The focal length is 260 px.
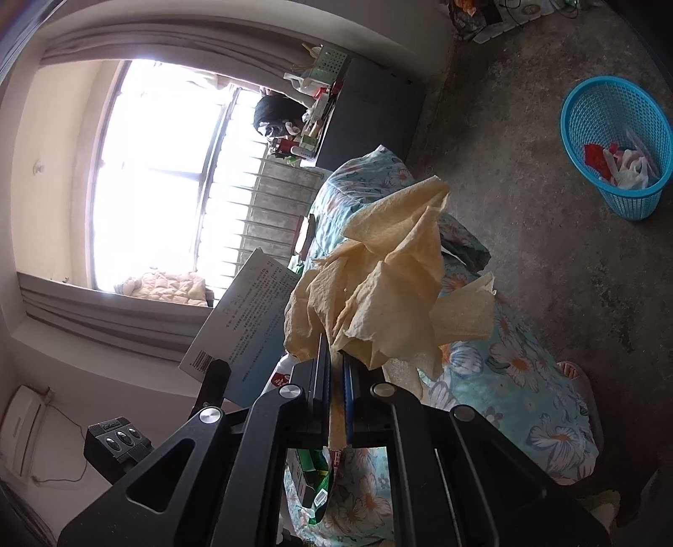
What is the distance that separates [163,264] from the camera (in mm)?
2144

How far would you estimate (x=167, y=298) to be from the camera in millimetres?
1834

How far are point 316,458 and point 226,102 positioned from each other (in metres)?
2.44

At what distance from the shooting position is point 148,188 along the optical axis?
1943mm

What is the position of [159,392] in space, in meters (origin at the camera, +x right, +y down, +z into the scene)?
(-1.027, 0.677, 1.172)

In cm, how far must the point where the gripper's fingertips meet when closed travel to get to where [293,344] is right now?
2.3

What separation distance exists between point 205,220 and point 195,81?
1294mm

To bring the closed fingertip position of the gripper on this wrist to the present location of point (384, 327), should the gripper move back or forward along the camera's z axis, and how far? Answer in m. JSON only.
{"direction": "back", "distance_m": 0.037}

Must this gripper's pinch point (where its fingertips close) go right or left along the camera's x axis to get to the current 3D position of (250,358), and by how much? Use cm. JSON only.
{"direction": "left", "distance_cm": 6.9}

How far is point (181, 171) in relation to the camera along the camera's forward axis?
199.4 cm

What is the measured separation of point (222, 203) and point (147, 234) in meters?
0.90

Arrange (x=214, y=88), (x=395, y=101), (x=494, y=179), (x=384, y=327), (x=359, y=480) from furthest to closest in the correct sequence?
1. (x=214, y=88)
2. (x=395, y=101)
3. (x=494, y=179)
4. (x=359, y=480)
5. (x=384, y=327)

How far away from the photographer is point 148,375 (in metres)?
1.21

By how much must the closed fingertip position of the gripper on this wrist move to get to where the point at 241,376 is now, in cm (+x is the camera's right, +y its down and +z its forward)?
(-7.6, 4.3, 6.1)

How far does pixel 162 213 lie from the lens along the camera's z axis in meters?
2.09

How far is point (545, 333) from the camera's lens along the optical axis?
1.468ft

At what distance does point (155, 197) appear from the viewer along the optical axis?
2.01 meters

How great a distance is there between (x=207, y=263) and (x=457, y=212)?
7.532 ft

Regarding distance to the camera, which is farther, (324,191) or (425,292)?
(324,191)

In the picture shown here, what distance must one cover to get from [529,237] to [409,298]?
648 millimetres

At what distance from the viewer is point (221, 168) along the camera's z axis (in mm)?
2019

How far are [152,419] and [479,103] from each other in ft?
7.64

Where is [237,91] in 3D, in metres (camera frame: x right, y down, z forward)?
(-0.826, -1.616, 1.699)

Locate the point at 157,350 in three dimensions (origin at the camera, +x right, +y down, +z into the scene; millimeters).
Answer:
(-1144, 472, 1365)

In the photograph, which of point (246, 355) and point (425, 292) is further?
point (246, 355)

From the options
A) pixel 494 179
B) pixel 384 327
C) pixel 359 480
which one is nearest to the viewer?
pixel 384 327
